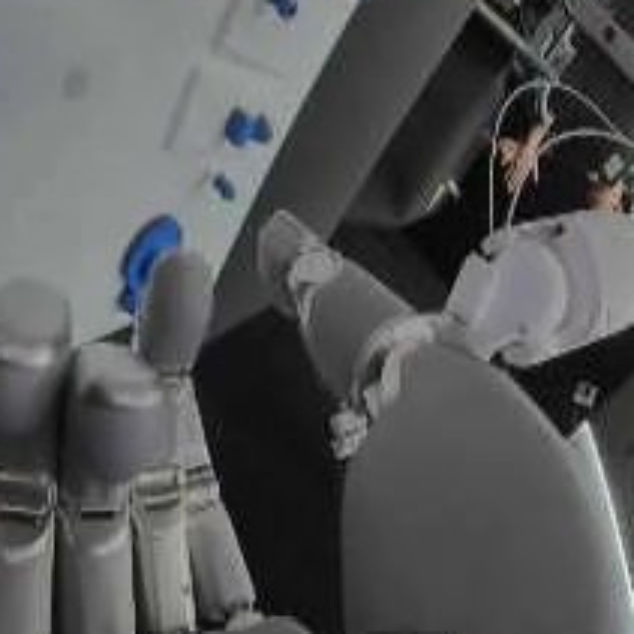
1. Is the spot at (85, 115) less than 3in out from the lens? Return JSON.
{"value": false}
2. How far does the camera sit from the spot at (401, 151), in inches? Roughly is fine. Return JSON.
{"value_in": 57}
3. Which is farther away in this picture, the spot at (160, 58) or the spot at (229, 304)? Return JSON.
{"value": "spot at (229, 304)"}
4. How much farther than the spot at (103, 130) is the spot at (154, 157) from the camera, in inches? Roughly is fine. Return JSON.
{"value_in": 2}
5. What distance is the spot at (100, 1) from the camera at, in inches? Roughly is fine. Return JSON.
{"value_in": 6}
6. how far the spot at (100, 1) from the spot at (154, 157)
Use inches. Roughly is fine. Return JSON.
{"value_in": 4}
